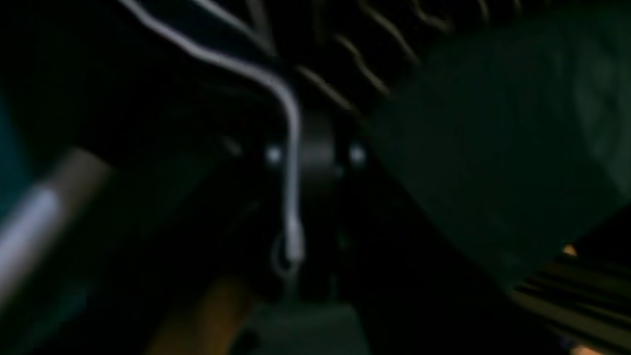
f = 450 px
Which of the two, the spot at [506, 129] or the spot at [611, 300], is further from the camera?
That would be the spot at [611, 300].
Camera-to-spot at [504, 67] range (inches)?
It's roughly 11.2 inches from the lens.
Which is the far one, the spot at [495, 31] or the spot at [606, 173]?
The farther one is the spot at [606, 173].
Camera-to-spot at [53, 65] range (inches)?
Estimated at 6.5 inches.
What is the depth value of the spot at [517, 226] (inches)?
Looks like 12.2 inches.
